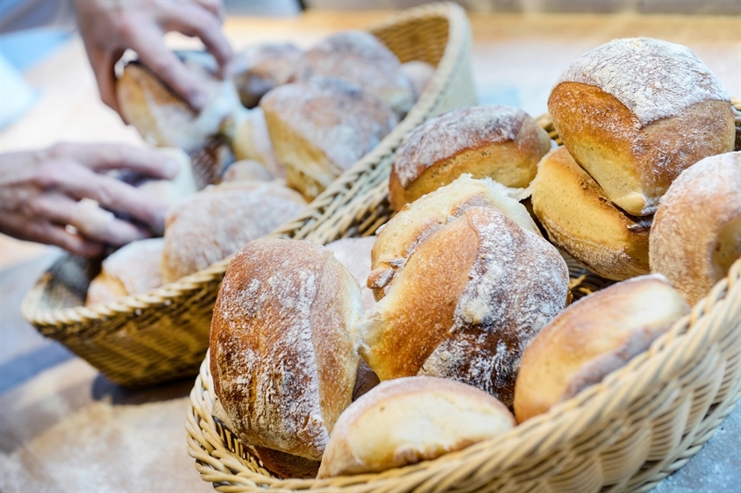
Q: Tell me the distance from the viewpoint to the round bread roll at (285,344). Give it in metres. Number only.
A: 0.467
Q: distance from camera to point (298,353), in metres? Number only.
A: 0.466
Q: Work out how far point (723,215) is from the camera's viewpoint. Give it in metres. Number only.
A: 0.418
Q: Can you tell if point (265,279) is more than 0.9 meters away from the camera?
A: no
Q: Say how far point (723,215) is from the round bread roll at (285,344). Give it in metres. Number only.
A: 0.212
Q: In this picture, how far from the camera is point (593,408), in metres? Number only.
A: 0.375
